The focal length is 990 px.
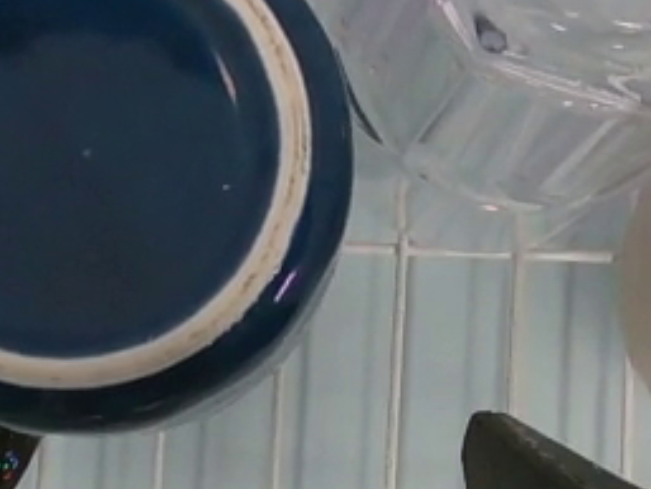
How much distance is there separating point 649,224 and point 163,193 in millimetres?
121

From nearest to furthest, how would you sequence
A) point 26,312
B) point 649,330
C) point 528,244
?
point 26,312
point 649,330
point 528,244

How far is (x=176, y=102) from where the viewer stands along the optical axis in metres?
0.142

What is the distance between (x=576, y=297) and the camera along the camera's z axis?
0.894 feet

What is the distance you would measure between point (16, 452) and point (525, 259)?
13.7cm

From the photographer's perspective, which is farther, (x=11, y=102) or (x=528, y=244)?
(x=528, y=244)

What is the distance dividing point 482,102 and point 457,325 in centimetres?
11.9

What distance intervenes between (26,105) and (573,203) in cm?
10.4

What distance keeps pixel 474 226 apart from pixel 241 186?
10.4 cm

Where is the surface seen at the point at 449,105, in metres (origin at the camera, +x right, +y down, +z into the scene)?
(0.019, -0.022, 0.164)

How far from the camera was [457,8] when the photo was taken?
0.489 ft

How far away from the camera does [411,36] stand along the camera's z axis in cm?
15.8

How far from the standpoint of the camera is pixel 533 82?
0.149 metres

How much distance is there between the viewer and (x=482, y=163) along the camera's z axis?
17.8cm

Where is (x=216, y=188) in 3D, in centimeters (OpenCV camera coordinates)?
(-1.6, -0.8, 14.1)

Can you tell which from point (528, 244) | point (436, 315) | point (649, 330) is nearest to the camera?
point (649, 330)

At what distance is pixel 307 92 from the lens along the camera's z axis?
0.144m

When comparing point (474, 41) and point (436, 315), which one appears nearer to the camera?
point (474, 41)

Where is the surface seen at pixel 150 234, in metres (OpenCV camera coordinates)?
(-0.025, -0.001, 0.140)

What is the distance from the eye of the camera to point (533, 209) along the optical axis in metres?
0.194

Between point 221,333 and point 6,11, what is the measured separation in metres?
0.056

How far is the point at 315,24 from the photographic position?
149 mm
